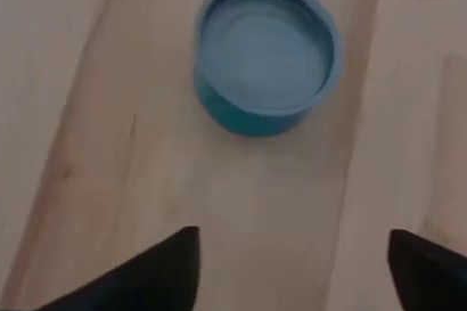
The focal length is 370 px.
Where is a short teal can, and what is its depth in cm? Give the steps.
Pixel: (268, 39)
Opposite edges: (195, 56), (341, 56)
Size in the image = 341 - 195 = 146 px
Actual size ~ 6.7 cm
Depth = focal length * actual size / size in the image = 370 * 6.7 / 146 = 17.0 cm
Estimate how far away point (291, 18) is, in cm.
17.5
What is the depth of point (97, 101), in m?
0.17
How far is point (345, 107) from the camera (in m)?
0.20
